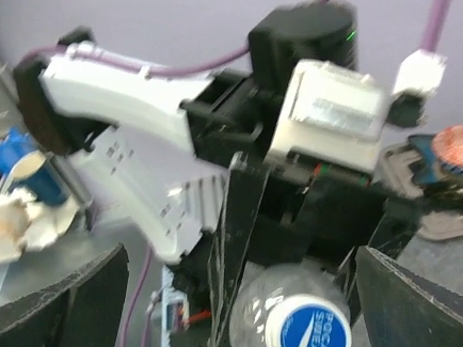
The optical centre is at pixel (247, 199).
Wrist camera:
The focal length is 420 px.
Starting at the gripper's fingertips, how far do you go along each camera axis (x right, y down, z forward) to get to the bottle? Answer in centimeters as x, y, z. (1.7, 2.6, 0.3)
